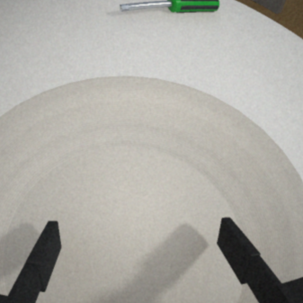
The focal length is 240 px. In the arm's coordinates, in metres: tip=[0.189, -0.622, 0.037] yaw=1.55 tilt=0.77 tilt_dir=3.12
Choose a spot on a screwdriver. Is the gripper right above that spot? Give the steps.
Screwdriver: at (180, 4)
Going straight down, the gripper lands at: (139, 240)
Gap right in the image ≈ 0.068 m
Gap up in the image ≈ 0.279 m
Image right, in the arm's axes = (cos(yaw), sin(yaw)) = (cos(1.55), sin(1.55)) = (0.021, 1.000)
Image up, in the arm's axes = (-sin(yaw), cos(yaw)) = (-1.000, 0.021)
Move = gap right × image right + gap up × image up = 0.068 × (0.021, 1.000) + 0.279 × (-1.000, 0.021) = (-0.278, 0.074) m
Target = tip + move = (0.189, -0.622) + (-0.278, 0.074) = (-0.089, -0.548) m
Distance to move = √((-0.278)² + 0.074²) = 0.288 m
Lined up (within 0.02 m)? 0.288 ≥ 0.02, so no
